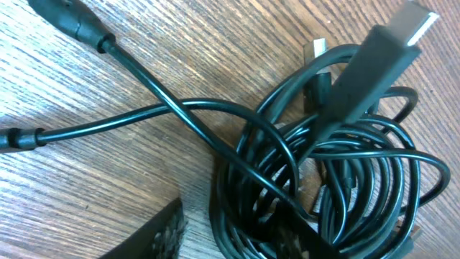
how much distance between gripper fingers and the plug at [66, 14]
Answer:
8.6 cm.
